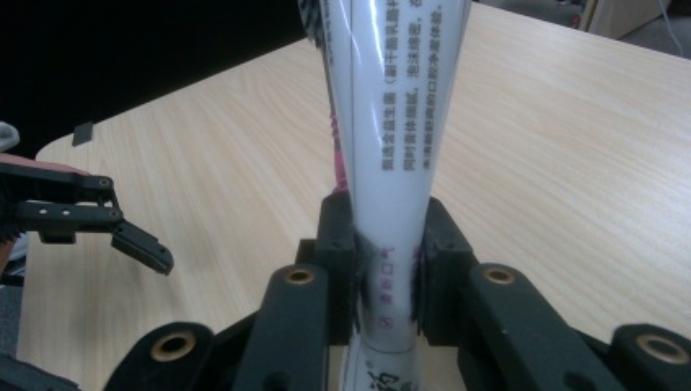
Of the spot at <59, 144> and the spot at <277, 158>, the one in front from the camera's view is the spot at <277, 158>.
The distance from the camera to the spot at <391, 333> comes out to three inches.
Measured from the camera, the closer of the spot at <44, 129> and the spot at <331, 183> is the spot at <331, 183>.
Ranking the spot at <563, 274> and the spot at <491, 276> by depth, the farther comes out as the spot at <563, 274>.
